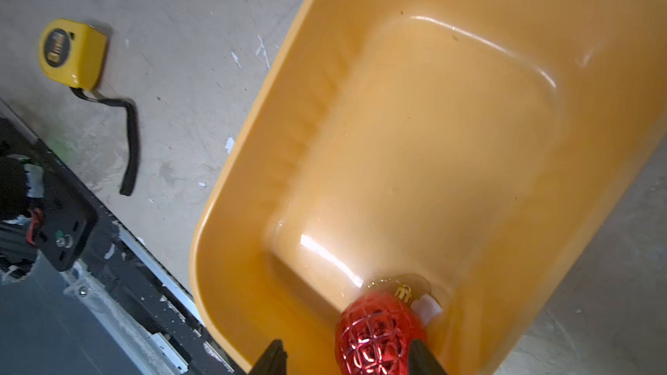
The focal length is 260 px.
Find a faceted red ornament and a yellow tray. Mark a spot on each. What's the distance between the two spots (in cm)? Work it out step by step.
Faceted red ornament: pixel (379, 326), depth ≈ 14.1 cm
Yellow tray: pixel (466, 109), depth ≈ 17.2 cm
Gap in the image plane ≈ 13.6 cm
Depth gap = 17.2 − 14.1 = 3.1 cm
Straight-line distance = √(gap in the image plane² + depth gap²) = √(13.6² + 3.1²) = 13.9 cm
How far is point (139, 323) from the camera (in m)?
0.25
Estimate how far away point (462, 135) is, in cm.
17.3
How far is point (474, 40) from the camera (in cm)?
17.0
